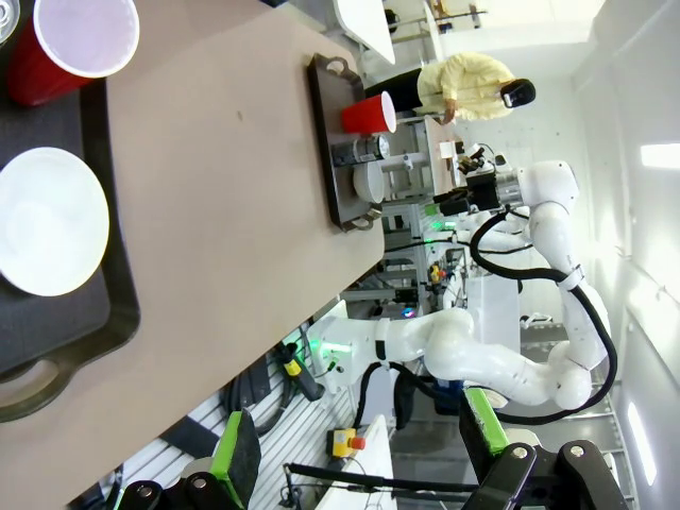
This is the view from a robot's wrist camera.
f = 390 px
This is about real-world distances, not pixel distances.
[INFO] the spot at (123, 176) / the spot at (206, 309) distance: 0.23 metres
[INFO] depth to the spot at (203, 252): 0.53 metres
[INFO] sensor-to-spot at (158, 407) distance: 0.42 metres
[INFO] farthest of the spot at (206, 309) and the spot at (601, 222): the spot at (601, 222)
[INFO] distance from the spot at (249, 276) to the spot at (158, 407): 0.29 metres
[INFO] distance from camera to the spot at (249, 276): 0.65 metres
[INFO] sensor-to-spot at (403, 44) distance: 3.42 metres
